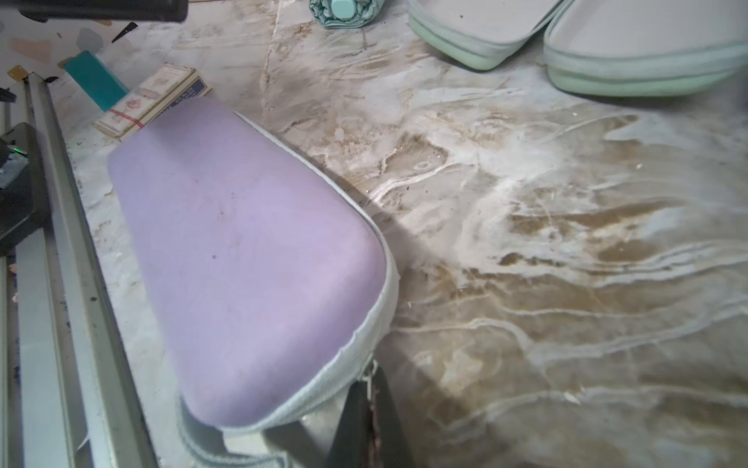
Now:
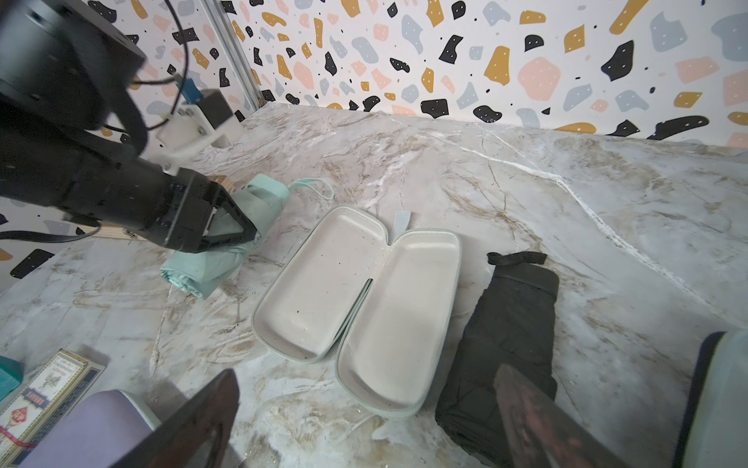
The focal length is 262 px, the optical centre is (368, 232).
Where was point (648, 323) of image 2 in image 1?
out of view
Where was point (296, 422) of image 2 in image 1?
[467, 124]
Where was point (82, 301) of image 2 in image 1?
[180, 46]
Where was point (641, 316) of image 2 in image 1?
out of view
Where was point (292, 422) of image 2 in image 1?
[461, 124]
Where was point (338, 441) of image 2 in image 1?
[541, 141]
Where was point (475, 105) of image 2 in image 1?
out of view
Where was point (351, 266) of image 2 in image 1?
out of view
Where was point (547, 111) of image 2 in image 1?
out of view
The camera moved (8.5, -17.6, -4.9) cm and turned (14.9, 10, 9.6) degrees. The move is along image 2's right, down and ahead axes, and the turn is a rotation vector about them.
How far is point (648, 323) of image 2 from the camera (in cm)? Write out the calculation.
Match in image 1: out of view, so can't triangulate
Depth ≈ 22.1 cm
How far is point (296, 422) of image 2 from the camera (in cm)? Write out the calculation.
Match in image 1: (467, 124)
Lens distortion: small, but non-square pixels can throw off triangulation
Depth ≈ 22.5 cm
